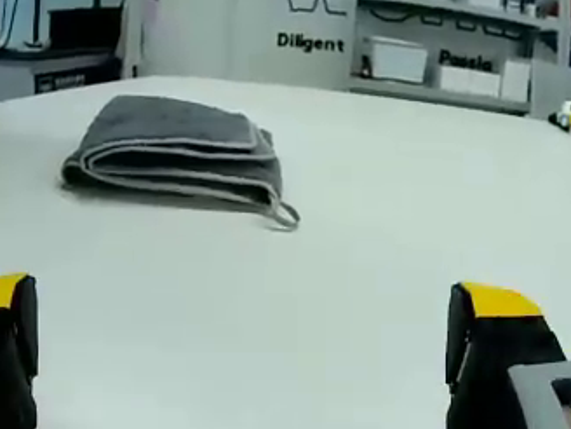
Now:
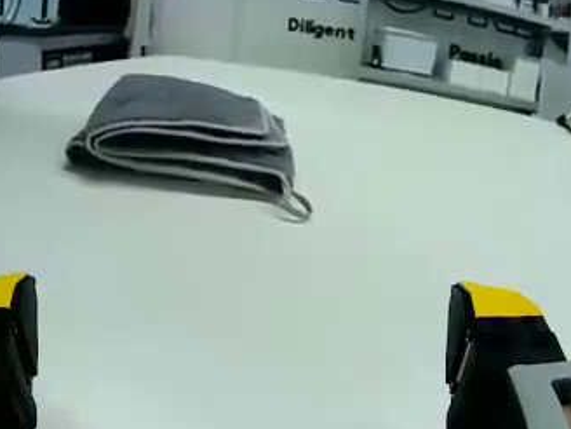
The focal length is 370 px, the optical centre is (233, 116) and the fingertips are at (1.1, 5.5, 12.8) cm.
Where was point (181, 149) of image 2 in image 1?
[172, 165]
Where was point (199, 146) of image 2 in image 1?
[189, 162]
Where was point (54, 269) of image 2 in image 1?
[53, 283]
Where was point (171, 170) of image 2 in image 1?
[163, 186]
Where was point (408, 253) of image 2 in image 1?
[397, 256]
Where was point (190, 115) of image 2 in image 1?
[180, 133]
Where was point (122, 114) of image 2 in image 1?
[115, 134]
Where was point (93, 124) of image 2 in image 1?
[86, 145]
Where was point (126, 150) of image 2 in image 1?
[119, 169]
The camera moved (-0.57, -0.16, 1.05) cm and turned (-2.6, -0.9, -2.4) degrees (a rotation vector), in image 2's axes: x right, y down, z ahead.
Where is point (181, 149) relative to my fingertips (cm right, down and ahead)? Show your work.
Match in image 1: (172, 165)
Lens distortion: small
Corrected for the turn = (172, 165) rotated by (2.6, 0.9, 2.4) degrees = (177, 145)
Parallax in x = 177 - 181 = -4 px, too small to triangulate
Depth: about 30.4 cm
Right of the camera = (x - centre x) * depth / focal length = (181 - 233) * 30.4 / 370 = -4.3 cm
Down from the camera = (y - centre y) * depth / focal length = (149 - 116) * 30.4 / 370 = 2.7 cm
From the fingertips = (right, down, depth) - fingertips = (-4.3, 2.7, 30.4) - (1.1, 5.5, 12.8) = (-5.4, -2.8, 17.6) cm
Would closing now pinch that exact spot? no
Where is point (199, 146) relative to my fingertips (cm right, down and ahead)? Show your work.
Match in image 1: (189, 162)
Lens distortion: small
Corrected for the turn = (189, 162) rotated by (2.6, 0.9, 2.4) degrees = (194, 143)
Parallax in x = 194 - 199 = -5 px, too small to triangulate
Depth: about 30.7 cm
Right of the camera = (x - centre x) * depth / focal length = (199 - 233) * 30.7 / 370 = -2.8 cm
Down from the camera = (y - centre y) * depth / focal length = (146 - 116) * 30.7 / 370 = 2.5 cm
From the fingertips = (right, down, depth) - fingertips = (-2.8, 2.5, 30.7) - (1.1, 5.5, 12.8) = (-3.9, -3.0, 17.9) cm
Would closing now pinch that exact spot? no
